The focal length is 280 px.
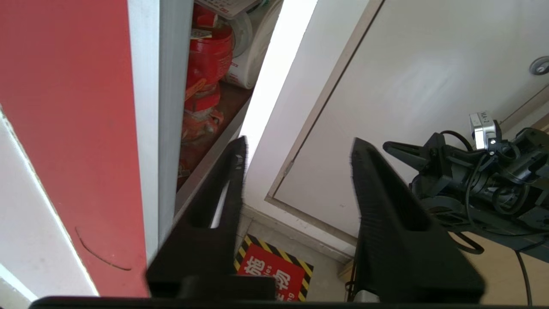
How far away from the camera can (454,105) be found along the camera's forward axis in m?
0.857

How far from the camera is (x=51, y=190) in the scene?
1.280ft

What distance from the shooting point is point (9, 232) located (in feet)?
1.221

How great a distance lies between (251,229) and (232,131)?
1.089 meters

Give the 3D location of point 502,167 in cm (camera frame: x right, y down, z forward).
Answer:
(33.0, 1.9, 40.0)

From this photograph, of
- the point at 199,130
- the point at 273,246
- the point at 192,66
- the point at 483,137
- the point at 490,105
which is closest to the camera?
the point at 483,137

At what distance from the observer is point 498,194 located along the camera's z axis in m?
0.403

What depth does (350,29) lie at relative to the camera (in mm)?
794

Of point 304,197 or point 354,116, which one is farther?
point 304,197

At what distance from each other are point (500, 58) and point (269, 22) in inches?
25.07

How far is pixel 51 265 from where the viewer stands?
0.480 meters

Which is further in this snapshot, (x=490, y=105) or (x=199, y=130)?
(x=490, y=105)

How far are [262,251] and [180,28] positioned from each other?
143.9cm

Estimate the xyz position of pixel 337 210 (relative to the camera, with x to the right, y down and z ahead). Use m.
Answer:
(0.294, 0.260, 1.308)

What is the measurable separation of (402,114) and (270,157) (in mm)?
534

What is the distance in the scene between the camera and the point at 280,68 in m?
0.220

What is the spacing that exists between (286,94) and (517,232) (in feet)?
2.343

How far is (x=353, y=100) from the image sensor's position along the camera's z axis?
36.88 inches

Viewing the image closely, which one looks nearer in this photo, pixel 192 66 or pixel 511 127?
pixel 192 66

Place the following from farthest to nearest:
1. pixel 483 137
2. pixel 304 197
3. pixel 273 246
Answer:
pixel 273 246 > pixel 304 197 > pixel 483 137

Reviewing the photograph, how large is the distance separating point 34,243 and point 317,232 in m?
1.260

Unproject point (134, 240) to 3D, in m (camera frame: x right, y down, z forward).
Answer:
(-0.213, 0.131, 0.418)

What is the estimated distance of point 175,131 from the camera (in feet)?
0.932
